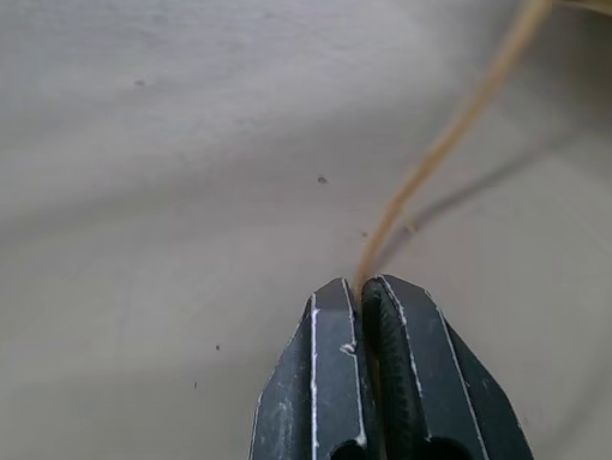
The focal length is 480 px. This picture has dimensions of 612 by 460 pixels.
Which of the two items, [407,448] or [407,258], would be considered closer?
[407,448]

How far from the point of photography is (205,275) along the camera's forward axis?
10.6 centimetres

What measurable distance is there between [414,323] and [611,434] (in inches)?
1.96

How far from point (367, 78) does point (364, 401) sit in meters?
0.097

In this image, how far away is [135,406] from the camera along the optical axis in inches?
3.65

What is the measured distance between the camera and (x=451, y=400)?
0.064 m

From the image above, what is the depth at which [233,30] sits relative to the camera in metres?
0.144

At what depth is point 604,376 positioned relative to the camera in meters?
0.094

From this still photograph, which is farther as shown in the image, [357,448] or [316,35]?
[316,35]

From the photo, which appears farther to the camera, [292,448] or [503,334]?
[503,334]

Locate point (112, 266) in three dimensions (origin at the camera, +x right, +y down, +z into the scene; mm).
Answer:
(-44, 8, 107)

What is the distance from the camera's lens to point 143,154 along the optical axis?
4.79 inches

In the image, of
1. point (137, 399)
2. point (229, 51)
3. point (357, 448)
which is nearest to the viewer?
point (357, 448)

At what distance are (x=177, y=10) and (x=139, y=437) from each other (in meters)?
0.123

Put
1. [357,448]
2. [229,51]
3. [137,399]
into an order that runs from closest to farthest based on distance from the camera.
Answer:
1. [357,448]
2. [137,399]
3. [229,51]

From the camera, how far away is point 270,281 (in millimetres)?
106

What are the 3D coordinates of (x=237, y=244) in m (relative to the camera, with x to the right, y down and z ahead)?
(-0.016, 0.003, 0.110)

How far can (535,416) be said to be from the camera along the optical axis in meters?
0.090

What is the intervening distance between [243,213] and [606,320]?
0.085 metres

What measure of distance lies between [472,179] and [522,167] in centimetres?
1.4

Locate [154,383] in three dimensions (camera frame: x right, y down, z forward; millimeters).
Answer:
(-31, 31, 95)

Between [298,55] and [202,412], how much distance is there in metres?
0.100

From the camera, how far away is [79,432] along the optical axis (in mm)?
90
